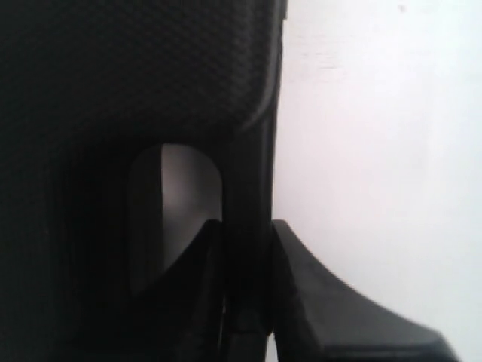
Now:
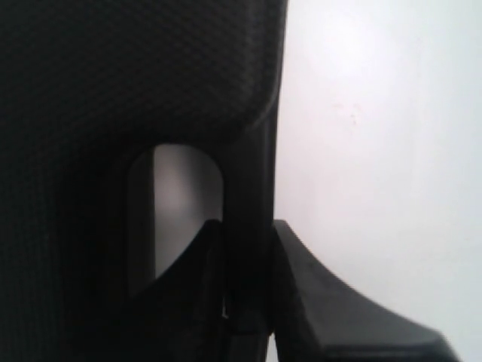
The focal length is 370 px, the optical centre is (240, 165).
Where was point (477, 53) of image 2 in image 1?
out of view
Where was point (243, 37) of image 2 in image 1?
moved
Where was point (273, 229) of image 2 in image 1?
on the gripper
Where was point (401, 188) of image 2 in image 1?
out of view
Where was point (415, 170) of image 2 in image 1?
out of view
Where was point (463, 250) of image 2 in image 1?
out of view
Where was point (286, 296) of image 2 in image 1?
on the gripper
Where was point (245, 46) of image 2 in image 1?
moved
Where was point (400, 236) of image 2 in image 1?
out of view
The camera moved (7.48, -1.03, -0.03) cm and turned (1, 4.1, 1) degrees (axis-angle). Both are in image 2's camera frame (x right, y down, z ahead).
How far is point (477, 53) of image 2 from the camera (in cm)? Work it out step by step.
Same point in image 1: out of view, so can't triangulate
Estimated depth ≈ 13.5 cm
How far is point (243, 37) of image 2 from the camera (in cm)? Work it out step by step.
Same point in image 1: it moved, so can't triangulate
Estimated depth ≈ 7.7 cm
